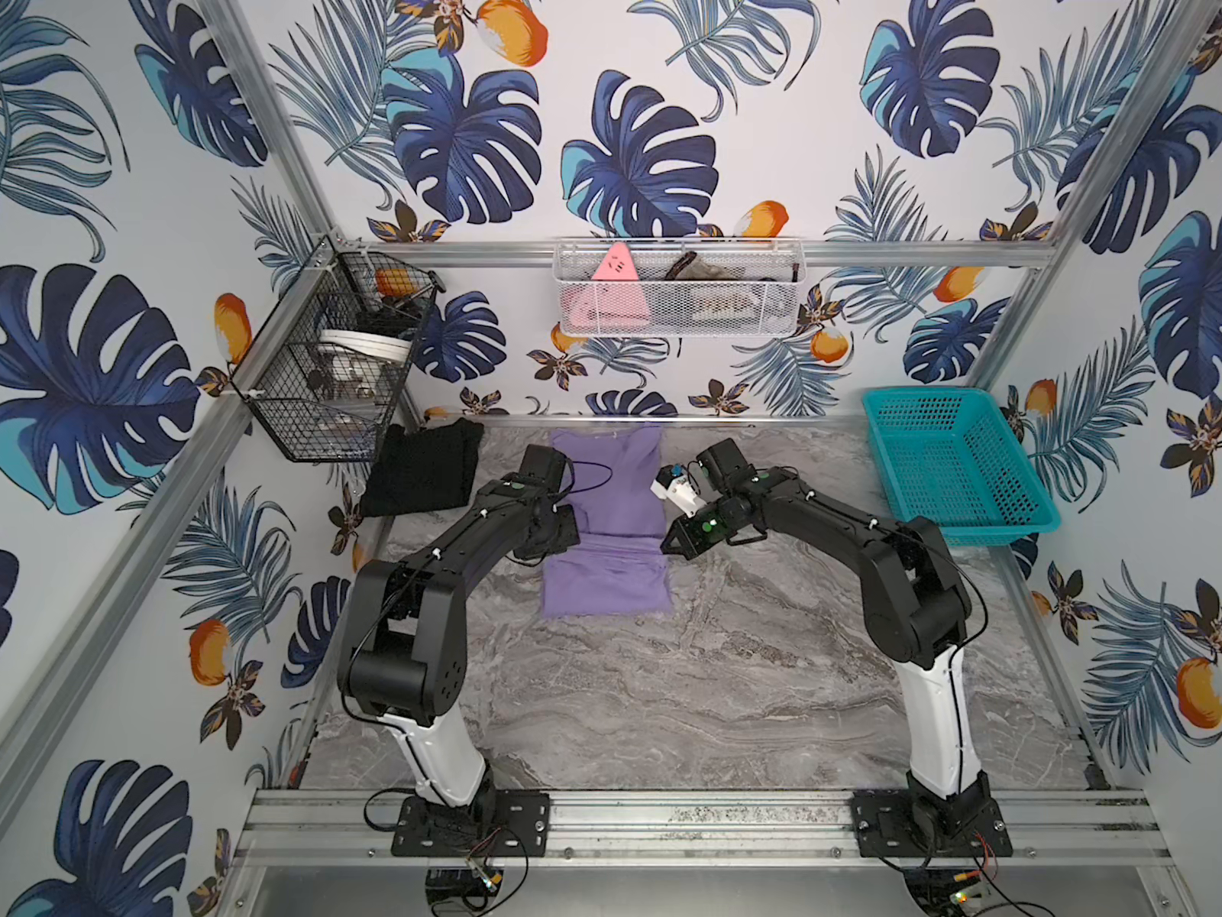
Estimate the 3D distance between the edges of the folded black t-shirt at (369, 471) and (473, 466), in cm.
19.6
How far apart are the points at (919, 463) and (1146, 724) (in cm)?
55.8
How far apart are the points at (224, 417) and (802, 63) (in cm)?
86.8
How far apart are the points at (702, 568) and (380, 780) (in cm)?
58.0
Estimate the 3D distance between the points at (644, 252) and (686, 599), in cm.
58.4
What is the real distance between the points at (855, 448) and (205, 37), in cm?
119.4
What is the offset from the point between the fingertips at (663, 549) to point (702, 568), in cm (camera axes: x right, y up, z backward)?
7.0, -4.0, -5.5
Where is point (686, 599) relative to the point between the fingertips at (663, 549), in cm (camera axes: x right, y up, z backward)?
4.1, -8.7, -1.8
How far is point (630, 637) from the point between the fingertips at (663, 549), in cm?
15.3
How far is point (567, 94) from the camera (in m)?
0.789
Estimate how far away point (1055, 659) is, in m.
0.964
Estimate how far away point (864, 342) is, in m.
1.124
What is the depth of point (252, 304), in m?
0.770
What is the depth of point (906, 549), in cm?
61.2
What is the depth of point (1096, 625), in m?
0.880
